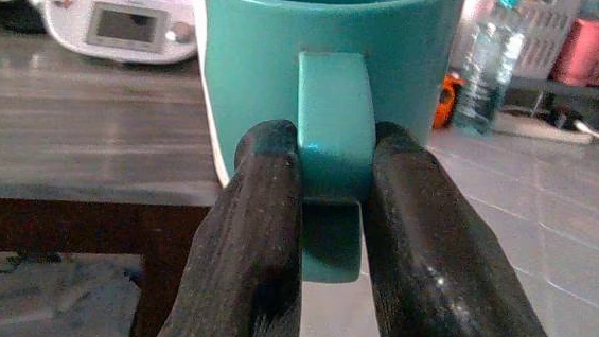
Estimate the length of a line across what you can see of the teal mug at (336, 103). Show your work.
Real span ≈ 7.5 cm
Endpoints: (201, 69), (430, 128)
Span in pixels = √((430 - 201)² + (128 - 69)²) = 236 px
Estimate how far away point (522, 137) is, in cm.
68.7
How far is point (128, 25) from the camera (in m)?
0.694
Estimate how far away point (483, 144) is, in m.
0.617
